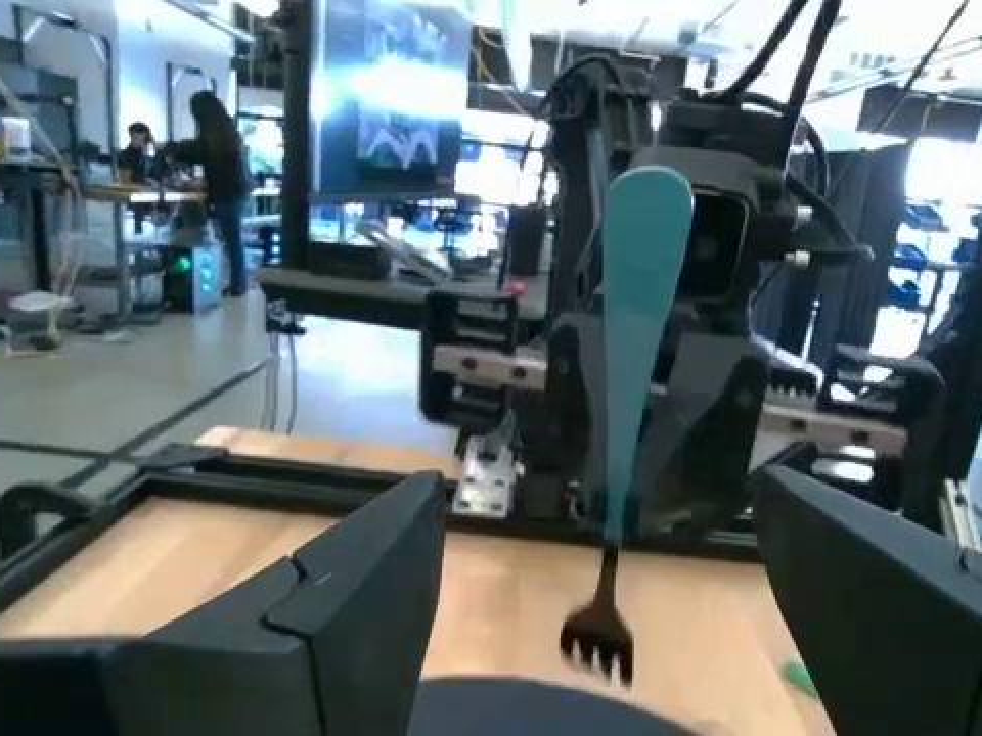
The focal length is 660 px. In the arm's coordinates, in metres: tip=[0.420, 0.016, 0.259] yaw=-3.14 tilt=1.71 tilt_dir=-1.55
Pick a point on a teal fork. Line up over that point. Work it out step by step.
Teal fork: at (635, 307)
Going straight down, the gripper lands: below the image
Offset right in the image: about 0.009 m
Offset up in the image: about 0.042 m
Image right, in the arm's axes = (cos(yaw), sin(yaw)) = (cos(-3.14), sin(-3.14)) = (-1.000, -0.002)
Image up, in the arm's axes = (-sin(yaw), cos(yaw)) = (0.002, -1.000)
Move = offset right * image right + offset up * image up = 0.009 * (-1.000, -0.002) + 0.042 * (0.002, -1.000) = (-0.009, -0.042) m
New position = tip + move = (0.420, 0.016) + (-0.009, -0.042) = (0.411, -0.026) m
Length of the move = sqrt((-0.009)^2 + (-0.042)^2) = 0.043 m
Lined up to begin with (within 0.02 m)? 0.043 >= 0.02, so no
